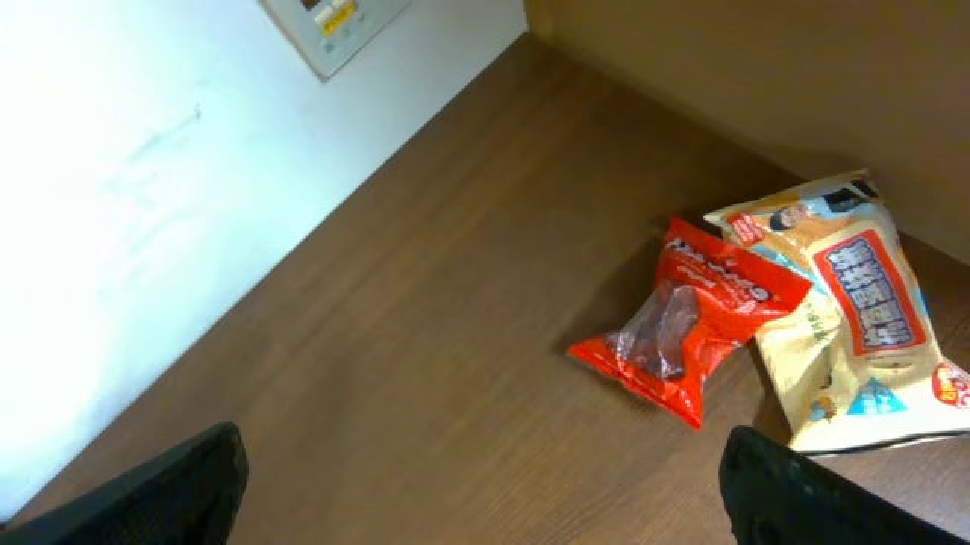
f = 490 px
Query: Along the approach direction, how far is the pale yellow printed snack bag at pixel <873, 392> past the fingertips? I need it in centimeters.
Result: roughly 18.3 centimeters
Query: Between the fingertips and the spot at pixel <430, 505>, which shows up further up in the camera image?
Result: the fingertips
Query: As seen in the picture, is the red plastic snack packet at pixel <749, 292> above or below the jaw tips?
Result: above
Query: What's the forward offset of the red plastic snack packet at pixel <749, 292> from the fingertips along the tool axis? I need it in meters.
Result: roughly 0.247 meters
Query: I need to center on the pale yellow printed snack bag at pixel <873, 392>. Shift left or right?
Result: right
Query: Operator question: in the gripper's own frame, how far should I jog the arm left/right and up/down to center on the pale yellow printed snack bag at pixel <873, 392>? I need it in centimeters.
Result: right by 25.2 centimeters, down by 13.1 centimeters
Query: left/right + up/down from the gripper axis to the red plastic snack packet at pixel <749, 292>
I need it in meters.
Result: right by 0.194 meters, down by 0.091 meters
